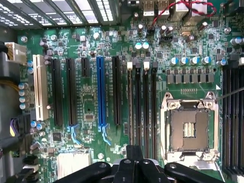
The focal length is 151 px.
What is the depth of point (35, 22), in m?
0.187
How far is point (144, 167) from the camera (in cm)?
9.3
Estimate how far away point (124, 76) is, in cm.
20.3
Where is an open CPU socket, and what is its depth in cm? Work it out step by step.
Pixel: (188, 131)
Endpoints: (160, 130), (218, 130)
Size in pixels = 218 − 160 = 58 px
Real size ≈ 7.8 cm
Depth = focal length × real size / size in pixels = 151 × 7.8 / 58 = 20.3 cm
